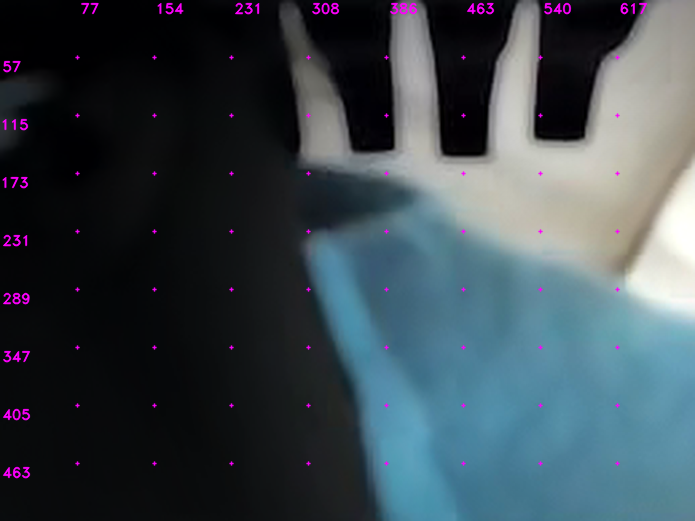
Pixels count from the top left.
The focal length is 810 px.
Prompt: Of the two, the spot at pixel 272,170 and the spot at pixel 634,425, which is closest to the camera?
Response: the spot at pixel 272,170

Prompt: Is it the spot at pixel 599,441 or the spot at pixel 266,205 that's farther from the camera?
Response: the spot at pixel 599,441

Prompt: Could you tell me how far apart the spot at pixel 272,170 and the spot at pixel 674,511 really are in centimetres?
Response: 11.8 centimeters

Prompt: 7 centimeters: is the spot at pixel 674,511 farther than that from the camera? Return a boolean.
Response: true

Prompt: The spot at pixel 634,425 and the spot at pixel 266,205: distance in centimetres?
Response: 10.3 centimeters

